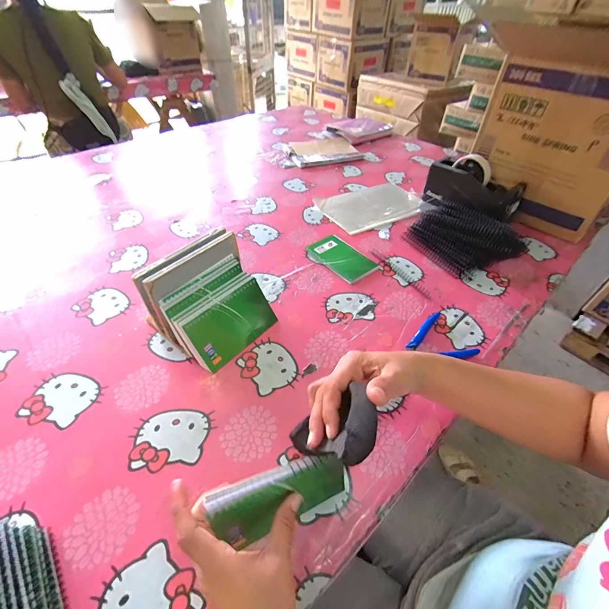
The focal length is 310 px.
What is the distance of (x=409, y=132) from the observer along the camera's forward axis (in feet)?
7.031

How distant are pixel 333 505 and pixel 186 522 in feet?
0.505

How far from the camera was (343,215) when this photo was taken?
73.1 cm

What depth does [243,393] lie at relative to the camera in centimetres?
41.4

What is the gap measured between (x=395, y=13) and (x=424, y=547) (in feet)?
9.437

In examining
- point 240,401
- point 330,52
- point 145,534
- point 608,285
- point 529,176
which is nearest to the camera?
point 145,534

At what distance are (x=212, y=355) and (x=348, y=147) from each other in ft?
2.835

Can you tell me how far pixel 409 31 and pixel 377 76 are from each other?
0.949ft

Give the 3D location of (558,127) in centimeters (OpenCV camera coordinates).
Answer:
(47.4, -33.0, 58.7)

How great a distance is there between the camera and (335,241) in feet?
2.142

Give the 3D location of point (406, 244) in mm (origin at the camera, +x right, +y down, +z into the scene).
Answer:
(213, -125, 657)

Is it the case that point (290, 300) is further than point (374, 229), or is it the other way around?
point (374, 229)

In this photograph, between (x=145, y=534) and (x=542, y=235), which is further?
(x=542, y=235)

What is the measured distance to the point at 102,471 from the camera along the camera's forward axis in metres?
0.346

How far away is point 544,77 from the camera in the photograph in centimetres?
59.0

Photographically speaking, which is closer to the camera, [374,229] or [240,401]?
[240,401]

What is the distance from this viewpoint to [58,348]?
0.456 meters

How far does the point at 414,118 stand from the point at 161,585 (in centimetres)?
246.2

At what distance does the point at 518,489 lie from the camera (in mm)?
1070

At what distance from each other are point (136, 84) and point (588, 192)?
1955mm

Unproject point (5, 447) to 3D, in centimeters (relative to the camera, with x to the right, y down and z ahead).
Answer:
(-34.3, 16.4, 36.1)

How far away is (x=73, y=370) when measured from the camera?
43.2 cm

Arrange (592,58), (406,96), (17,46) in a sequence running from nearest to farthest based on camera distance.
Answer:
(592,58)
(17,46)
(406,96)
